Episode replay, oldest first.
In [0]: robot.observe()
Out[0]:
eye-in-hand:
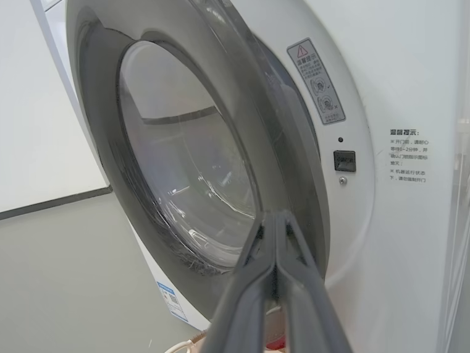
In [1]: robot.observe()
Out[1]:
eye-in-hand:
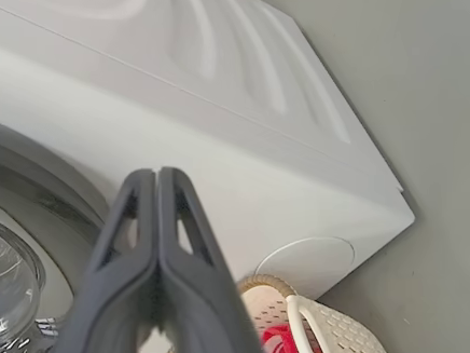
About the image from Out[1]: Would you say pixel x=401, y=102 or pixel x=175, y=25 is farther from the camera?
pixel x=401, y=102
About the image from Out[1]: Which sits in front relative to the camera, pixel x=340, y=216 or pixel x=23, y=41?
pixel x=23, y=41
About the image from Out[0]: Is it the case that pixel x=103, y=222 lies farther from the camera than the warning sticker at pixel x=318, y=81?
yes
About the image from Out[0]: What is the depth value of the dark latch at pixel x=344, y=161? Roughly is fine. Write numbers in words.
thirty-one centimetres
